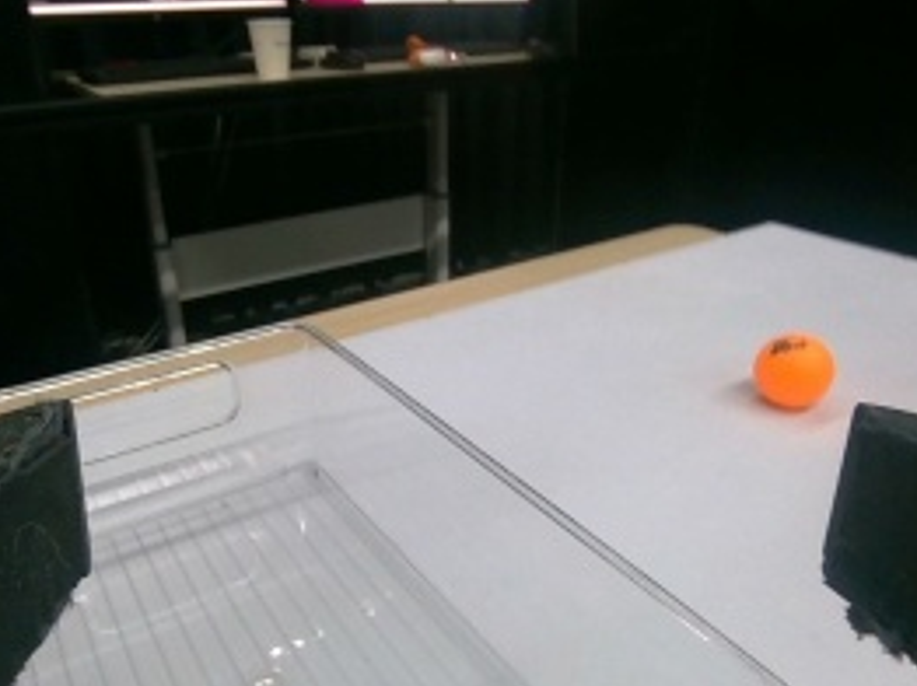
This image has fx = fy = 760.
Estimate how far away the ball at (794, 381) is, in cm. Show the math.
Physical size: about 4.4 cm
Opposite edges: (794, 330), (794, 411)
Size in the image = 411 - 330 = 81 px
Distance = focal length * physical size / size in the image = 760 * 4.4 / 81 = 41.3 cm
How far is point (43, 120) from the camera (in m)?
1.017
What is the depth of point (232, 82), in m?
1.257
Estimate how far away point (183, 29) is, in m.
1.559
